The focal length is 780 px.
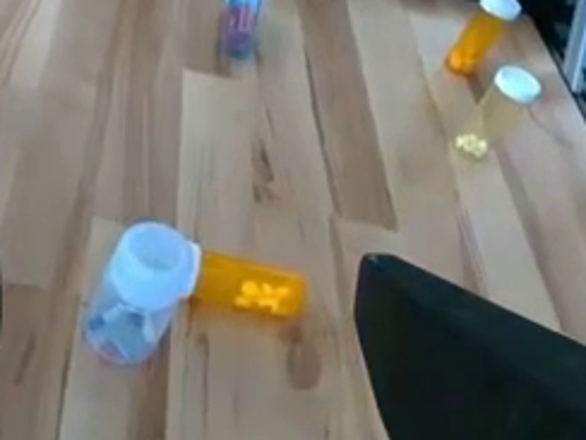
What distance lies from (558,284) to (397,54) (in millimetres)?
211

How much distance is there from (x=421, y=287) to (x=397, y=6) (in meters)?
0.600

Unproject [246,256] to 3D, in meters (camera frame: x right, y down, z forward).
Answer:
(-0.026, 0.019, 0.416)

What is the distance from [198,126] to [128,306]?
0.177m

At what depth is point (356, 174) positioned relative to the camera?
497 mm

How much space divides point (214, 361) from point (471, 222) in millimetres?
211

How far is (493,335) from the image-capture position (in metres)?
0.087

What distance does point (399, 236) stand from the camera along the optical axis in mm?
474

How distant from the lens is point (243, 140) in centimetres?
47.7

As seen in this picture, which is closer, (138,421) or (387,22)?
(138,421)

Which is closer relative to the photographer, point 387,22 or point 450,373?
point 450,373

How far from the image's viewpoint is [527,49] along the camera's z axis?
0.696 meters

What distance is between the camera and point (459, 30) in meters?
0.675

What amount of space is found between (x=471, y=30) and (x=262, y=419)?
0.377 m

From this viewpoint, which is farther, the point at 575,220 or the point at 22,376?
the point at 575,220

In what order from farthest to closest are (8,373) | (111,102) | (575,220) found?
(575,220)
(111,102)
(8,373)

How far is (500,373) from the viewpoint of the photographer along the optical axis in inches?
3.22

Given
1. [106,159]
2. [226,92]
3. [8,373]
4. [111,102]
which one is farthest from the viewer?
[226,92]

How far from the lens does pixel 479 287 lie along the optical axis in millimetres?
473

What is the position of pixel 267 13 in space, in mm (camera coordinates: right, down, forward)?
(-20, -155, 583)

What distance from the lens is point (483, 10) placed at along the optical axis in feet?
1.987

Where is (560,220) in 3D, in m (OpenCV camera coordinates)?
(0.166, -0.002, 0.546)

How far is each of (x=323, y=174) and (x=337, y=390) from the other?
0.147 m
